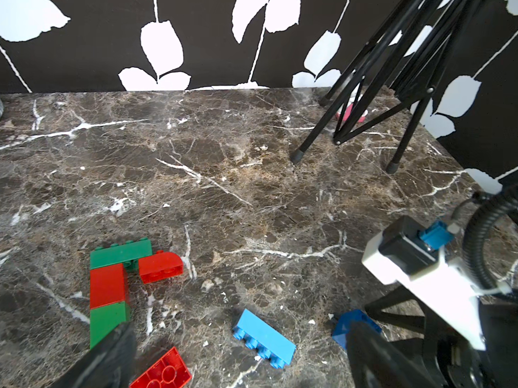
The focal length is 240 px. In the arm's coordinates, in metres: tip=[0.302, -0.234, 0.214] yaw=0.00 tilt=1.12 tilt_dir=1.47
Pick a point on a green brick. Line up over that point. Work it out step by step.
Green brick: pixel (107, 315)
Going straight down, the gripper lands at: (200, 364)
Gap right in the image ≈ -0.097 m
Gap up in the image ≈ 0.036 m
Image right, in the arm's axes = (cos(yaw), sin(yaw)) = (cos(0.00), sin(0.00)) = (1.000, 0.000)
Image up, in the arm's axes = (-sin(yaw), cos(yaw)) = (0.000, 1.000)
Move = gap right · image right + gap up · image up = -0.097 · (1.000, 0.000) + 0.036 · (0.000, 1.000) = (-0.097, 0.036) m
New position = tip + move = (0.302, -0.234) + (-0.097, 0.036) = (0.205, -0.198) m
Distance to move = √((-0.097)² + 0.036²) = 0.103 m
Lined up to begin with (within 0.02 m)? 0.103 ≥ 0.02, so no
